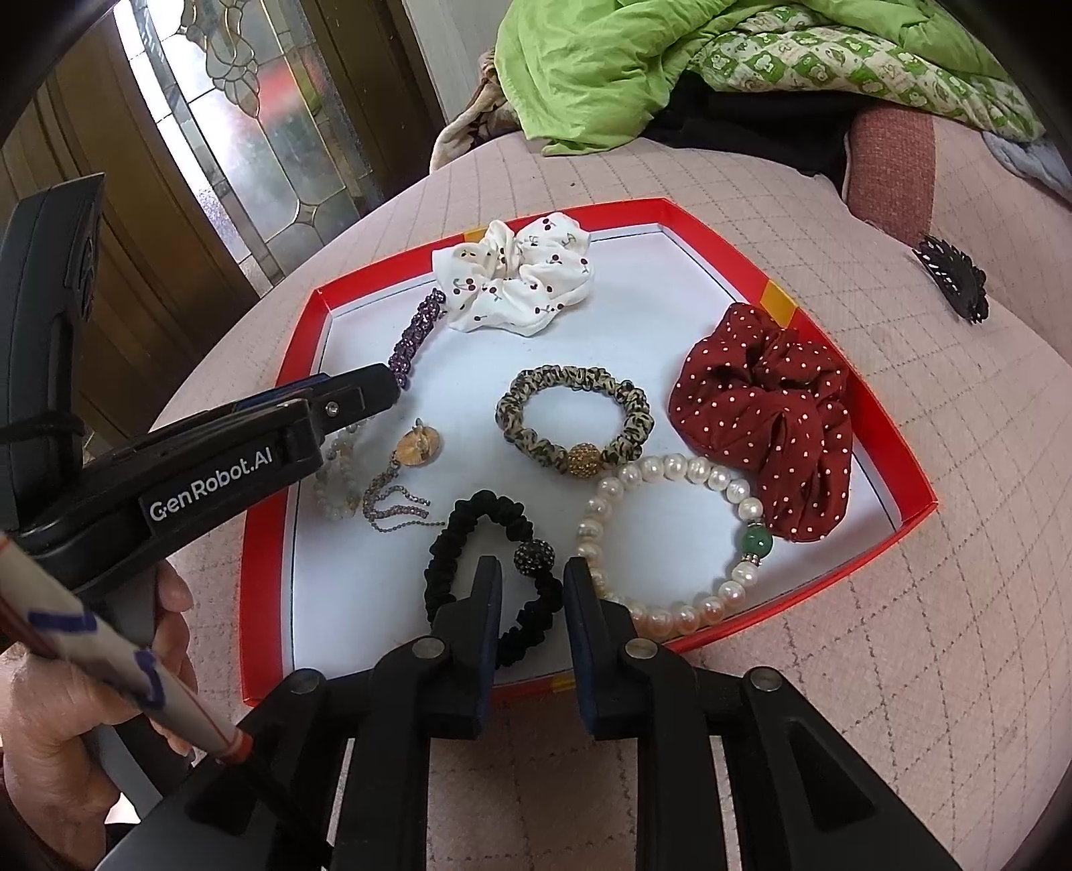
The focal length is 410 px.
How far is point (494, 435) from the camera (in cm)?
17.5
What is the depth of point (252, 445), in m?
0.07
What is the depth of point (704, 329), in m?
0.19
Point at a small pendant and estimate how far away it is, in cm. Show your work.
Location: (419, 445)
Edges: (406, 466), (431, 427)
Span in pixels = sqrt((431 - 406)^2 + (466 - 427)^2) = 46 px
Physical span: about 2.0 cm
Distance from the camera = focal length * physical span / span in pixels = 410 * 2.0 / 46 = 17.8 cm
